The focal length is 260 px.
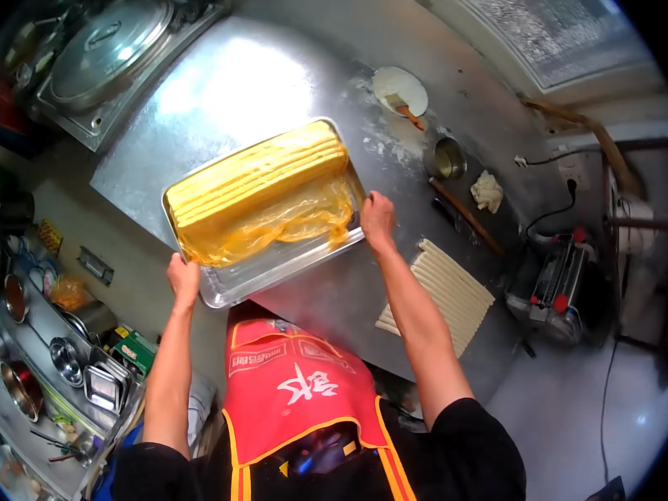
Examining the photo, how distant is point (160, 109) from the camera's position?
0.517 metres

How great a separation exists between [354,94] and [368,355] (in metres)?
0.791

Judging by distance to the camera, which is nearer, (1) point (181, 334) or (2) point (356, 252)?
(1) point (181, 334)

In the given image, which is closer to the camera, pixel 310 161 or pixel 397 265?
pixel 397 265

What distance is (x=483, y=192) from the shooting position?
0.730m

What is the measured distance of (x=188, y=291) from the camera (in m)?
0.464

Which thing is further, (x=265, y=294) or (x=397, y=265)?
(x=265, y=294)

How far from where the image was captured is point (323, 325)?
694mm

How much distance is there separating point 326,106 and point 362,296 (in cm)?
55.2

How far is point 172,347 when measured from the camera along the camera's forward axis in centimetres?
37.7

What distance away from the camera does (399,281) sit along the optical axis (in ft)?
1.557

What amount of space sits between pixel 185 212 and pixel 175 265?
12.2 cm

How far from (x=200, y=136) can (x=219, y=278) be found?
1.264ft

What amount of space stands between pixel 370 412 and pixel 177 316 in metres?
0.393

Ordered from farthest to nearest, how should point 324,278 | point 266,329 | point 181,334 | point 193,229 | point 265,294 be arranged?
point 324,278 > point 265,294 > point 266,329 > point 193,229 > point 181,334

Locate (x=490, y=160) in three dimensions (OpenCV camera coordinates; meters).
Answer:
(0.573, -0.330, 0.766)

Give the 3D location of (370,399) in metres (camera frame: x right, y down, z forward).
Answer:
(0.063, 0.240, 0.362)

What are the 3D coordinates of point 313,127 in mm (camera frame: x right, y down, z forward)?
(-47, -311, 590)

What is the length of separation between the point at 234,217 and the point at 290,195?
0.470ft

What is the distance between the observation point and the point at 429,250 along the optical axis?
73.1 cm

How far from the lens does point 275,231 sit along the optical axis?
615 mm

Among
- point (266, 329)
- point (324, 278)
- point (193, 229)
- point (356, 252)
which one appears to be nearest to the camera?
point (193, 229)

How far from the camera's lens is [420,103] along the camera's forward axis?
2.070 feet
